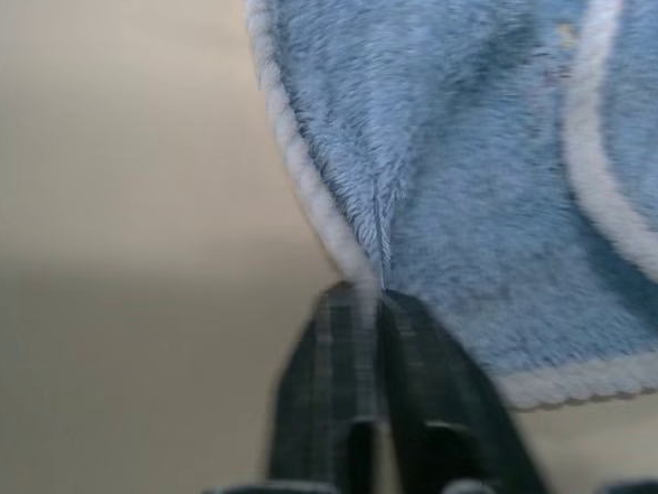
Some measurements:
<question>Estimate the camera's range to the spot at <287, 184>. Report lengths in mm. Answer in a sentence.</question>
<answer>I'd say 108 mm.</answer>
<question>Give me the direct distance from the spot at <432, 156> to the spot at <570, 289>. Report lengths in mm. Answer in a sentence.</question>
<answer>The distance is about 44 mm.</answer>
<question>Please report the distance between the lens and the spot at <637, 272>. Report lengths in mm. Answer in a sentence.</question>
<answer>It's about 98 mm away.</answer>
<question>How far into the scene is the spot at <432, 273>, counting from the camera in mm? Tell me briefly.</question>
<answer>Somewhere near 100 mm.</answer>
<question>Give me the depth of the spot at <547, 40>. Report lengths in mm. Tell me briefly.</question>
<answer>Somewhere near 121 mm.</answer>
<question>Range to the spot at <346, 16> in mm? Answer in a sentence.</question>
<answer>It's about 108 mm away.</answer>
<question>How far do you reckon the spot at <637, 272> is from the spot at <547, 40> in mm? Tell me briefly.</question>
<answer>Somewhere around 67 mm.</answer>
